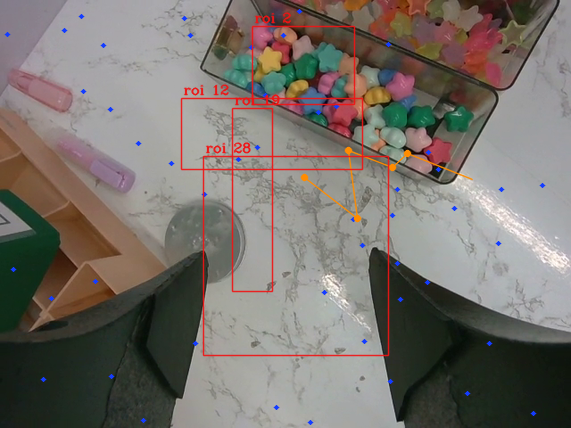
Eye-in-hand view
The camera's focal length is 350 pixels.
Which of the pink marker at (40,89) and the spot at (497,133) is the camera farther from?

The pink marker at (40,89).

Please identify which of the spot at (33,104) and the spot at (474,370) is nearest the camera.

The spot at (474,370).

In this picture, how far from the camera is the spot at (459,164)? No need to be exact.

27 cm.

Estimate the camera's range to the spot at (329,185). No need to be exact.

34 cm.

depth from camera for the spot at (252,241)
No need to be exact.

36 cm.

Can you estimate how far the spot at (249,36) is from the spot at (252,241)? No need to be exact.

20 cm.

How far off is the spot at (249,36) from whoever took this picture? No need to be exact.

33 cm.

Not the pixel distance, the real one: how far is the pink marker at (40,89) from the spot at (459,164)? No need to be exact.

44 cm.

